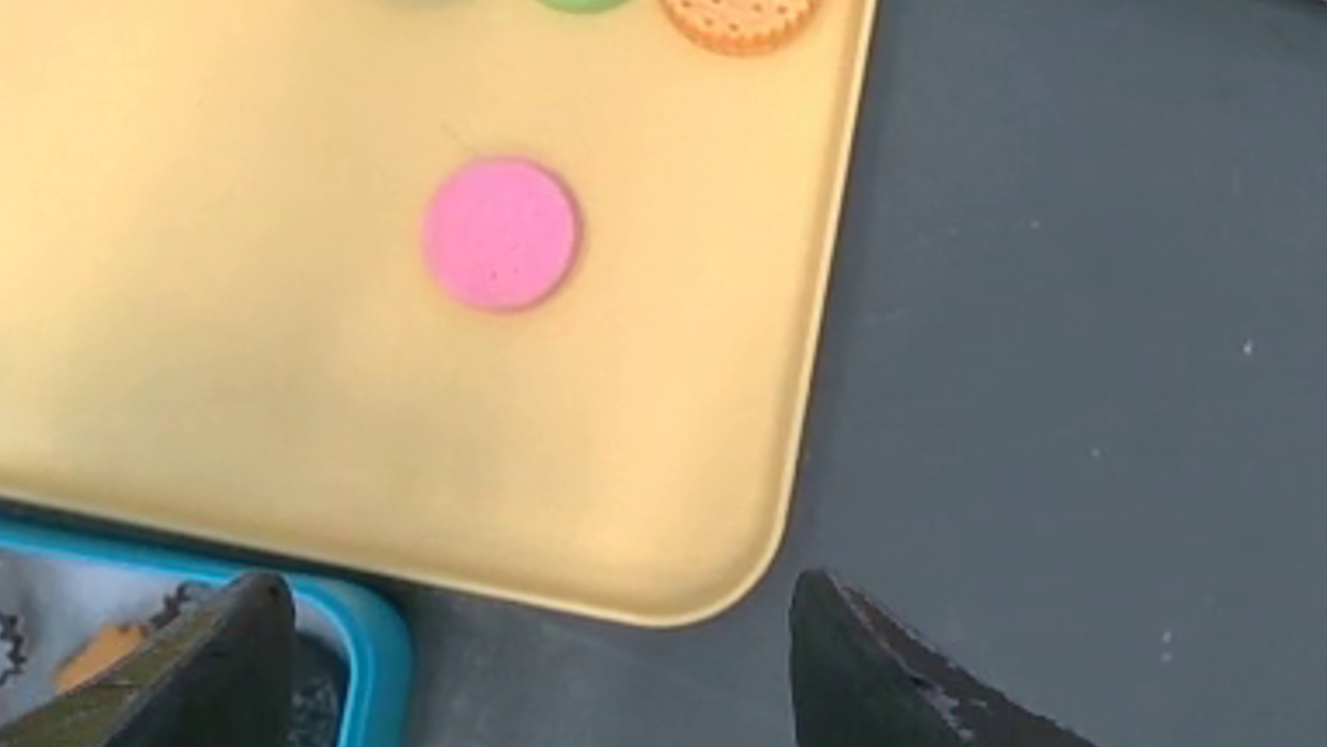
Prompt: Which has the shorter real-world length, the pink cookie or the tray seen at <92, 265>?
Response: pink cookie

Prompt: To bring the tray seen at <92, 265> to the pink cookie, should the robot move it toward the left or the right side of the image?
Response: right

